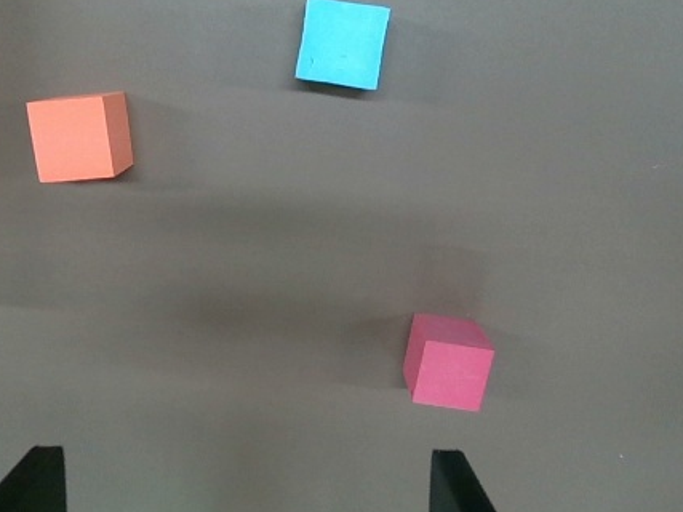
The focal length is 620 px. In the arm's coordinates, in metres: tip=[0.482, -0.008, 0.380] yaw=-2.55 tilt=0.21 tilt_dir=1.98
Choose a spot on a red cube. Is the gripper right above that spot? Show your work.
Red cube: pixel (448, 360)
Spot straight below the gripper: (293, 171)
Error right in the picture ~ 0.127 m
Error up in the picture ~ -0.149 m
Picture right, in the arm's axes = (cos(yaw), sin(yaw)) = (cos(-2.55), sin(-2.55)) = (-0.830, -0.558)
Picture up, in the arm's axes = (-sin(yaw), cos(yaw)) = (0.558, -0.830)
Move = error right * picture right + error up * picture up = 0.127 * (-0.830, -0.558) + (-0.149) * (0.558, -0.830) = (-0.189, 0.053) m
Goal = tip + move = (0.482, -0.008) + (-0.189, 0.053) = (0.293, 0.045) m
Distance to move = sqrt((-0.189)**2 + 0.053**2) = 0.196 m
Lined up (within 0.02 m)? 0.196 >= 0.02, so no
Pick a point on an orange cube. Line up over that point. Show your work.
Orange cube: pixel (77, 140)
Spot straight below the gripper: (293, 171)
Error right in the picture ~ -0.163 m
Error up in the picture ~ 0.039 m
Picture right, in the arm's axes = (cos(yaw), sin(yaw)) = (cos(-2.55), sin(-2.55)) = (-0.830, -0.558)
Picture up, in the arm's axes = (-sin(yaw), cos(yaw)) = (0.558, -0.830)
Move = error right * picture right + error up * picture up = -0.163 * (-0.830, -0.558) + 0.039 * (0.558, -0.830) = (0.157, 0.059) m
Goal = tip + move = (0.482, -0.008) + (0.157, 0.059) = (0.639, 0.051) m
Distance to move = sqrt(0.157**2 + 0.059**2) = 0.168 m
Already lined up (within 0.02 m)? 0.168 >= 0.02, so no
